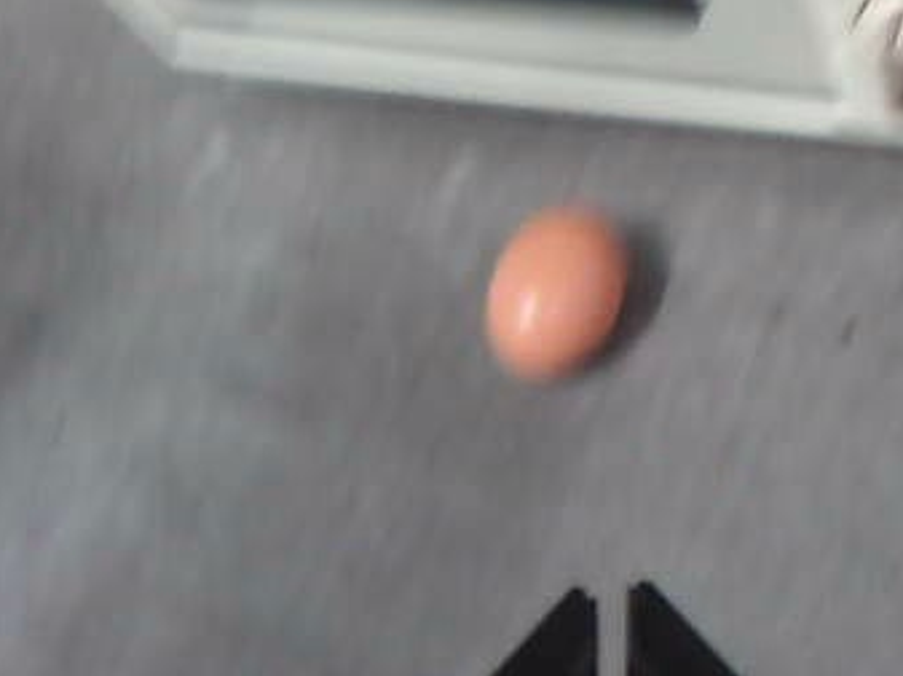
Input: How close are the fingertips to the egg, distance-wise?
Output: 25.8 centimetres.
